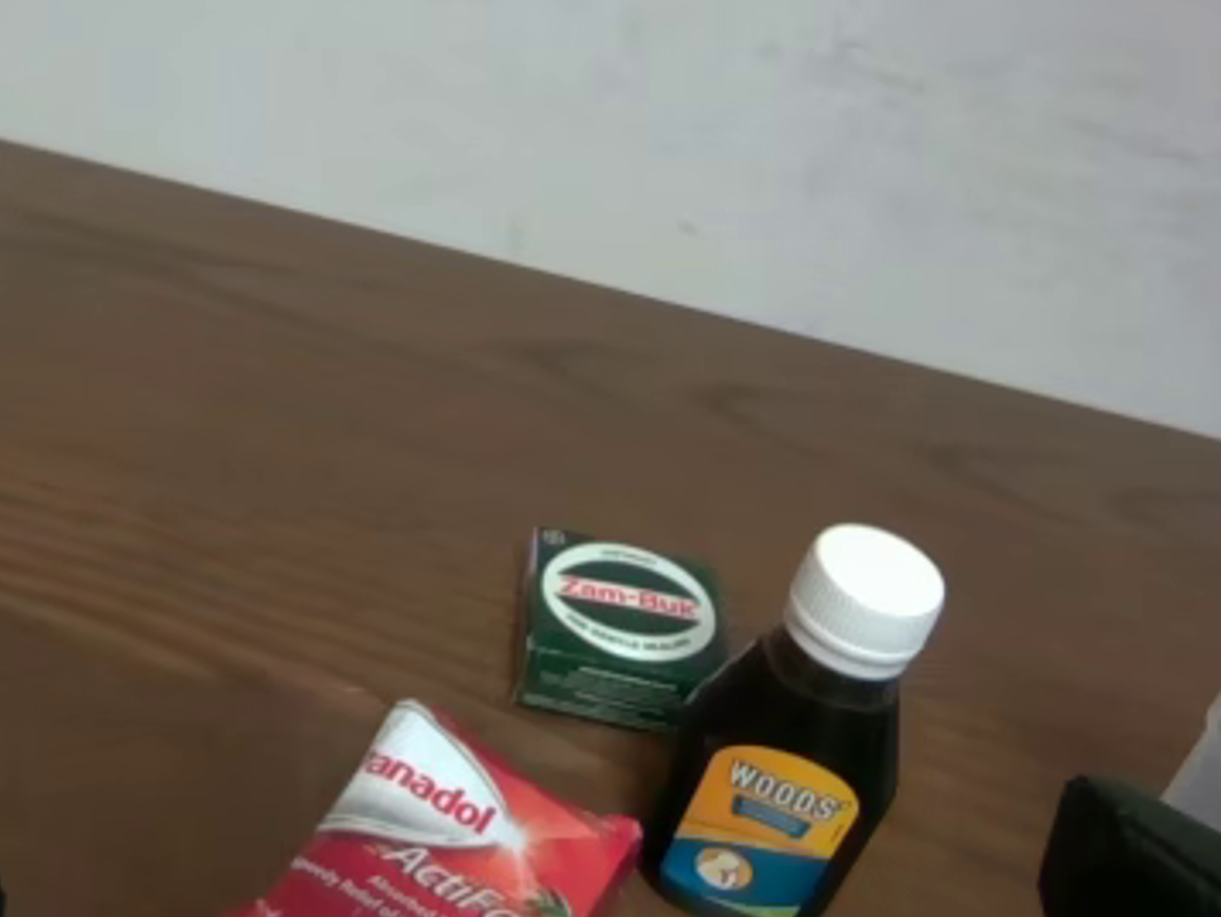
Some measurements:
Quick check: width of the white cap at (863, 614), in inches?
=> Roughly 1.1 inches.
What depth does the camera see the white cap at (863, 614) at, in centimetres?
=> Around 23.0 centimetres.
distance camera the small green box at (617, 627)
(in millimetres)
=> Looks like 337 millimetres.
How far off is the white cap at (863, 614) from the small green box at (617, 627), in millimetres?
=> Looks like 116 millimetres.
